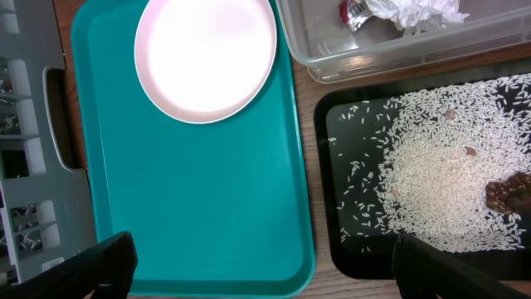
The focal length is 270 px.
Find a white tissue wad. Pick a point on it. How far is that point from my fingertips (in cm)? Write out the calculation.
Where the fingertips would meet: at (262, 247), depth ≈ 9.5 cm
White tissue wad: at (419, 16), depth ≈ 22.1 cm
Forward = object depth - fingertip depth = 22.1 - 9.5 = 12.6 cm
Right of the fingertips ≈ 12.9 cm
Down from the fingertips ≈ -14.4 cm
Total distance = √(forward² + right² + down²) = √(12.6² + 12.9² + (-14.4)²) = 23.1 cm
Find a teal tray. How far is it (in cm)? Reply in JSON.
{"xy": [197, 185], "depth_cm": 35.0}
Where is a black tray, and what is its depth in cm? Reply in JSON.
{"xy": [504, 264], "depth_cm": 26.1}
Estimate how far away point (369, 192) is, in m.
0.29
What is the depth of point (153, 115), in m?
0.36
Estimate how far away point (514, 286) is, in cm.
26.0
